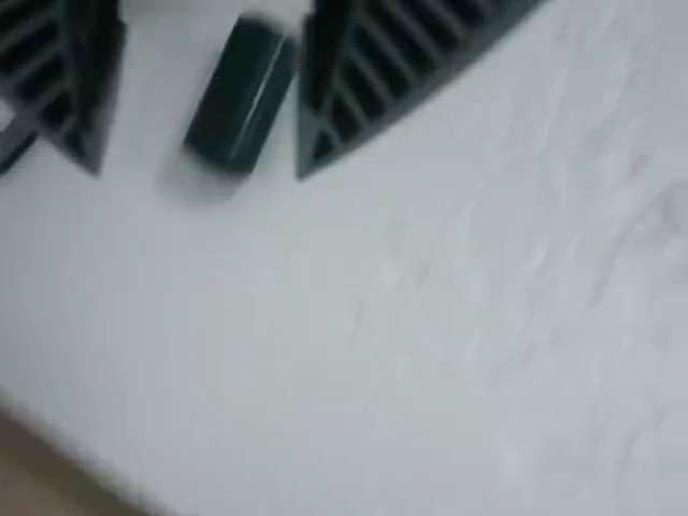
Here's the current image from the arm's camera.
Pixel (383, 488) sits 251 millimetres from the camera.
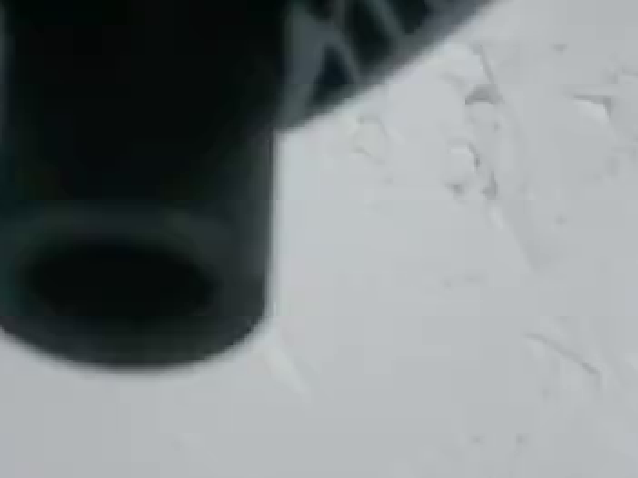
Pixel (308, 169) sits 237 millimetres from the camera.
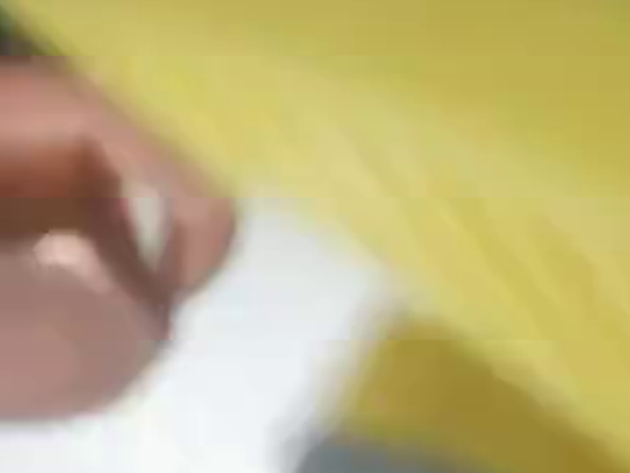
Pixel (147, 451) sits 237 millimetres from the camera.
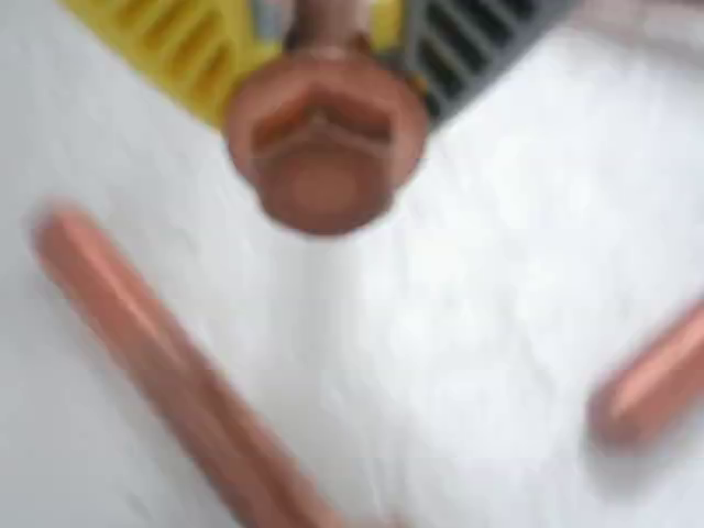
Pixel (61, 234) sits 146 millimetres from the camera.
